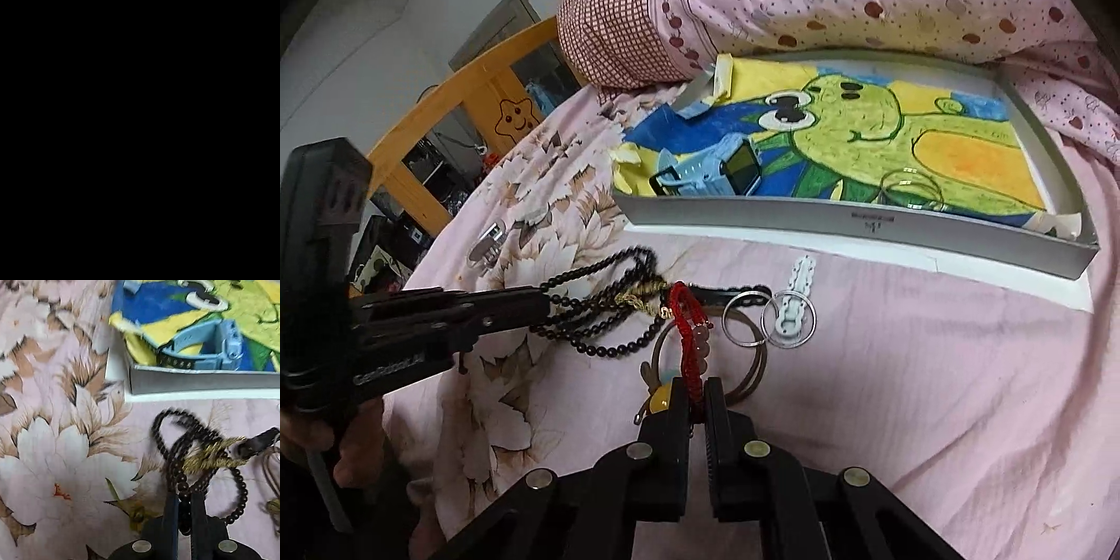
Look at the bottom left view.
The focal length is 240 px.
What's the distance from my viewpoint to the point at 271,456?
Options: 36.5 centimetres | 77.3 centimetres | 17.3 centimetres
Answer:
17.3 centimetres
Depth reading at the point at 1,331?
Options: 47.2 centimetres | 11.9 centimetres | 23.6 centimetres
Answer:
23.6 centimetres
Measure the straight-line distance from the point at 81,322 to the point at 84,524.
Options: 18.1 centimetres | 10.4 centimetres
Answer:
18.1 centimetres
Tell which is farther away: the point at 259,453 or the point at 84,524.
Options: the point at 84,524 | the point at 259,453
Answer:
the point at 259,453
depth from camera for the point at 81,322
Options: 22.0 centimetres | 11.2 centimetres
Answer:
22.0 centimetres
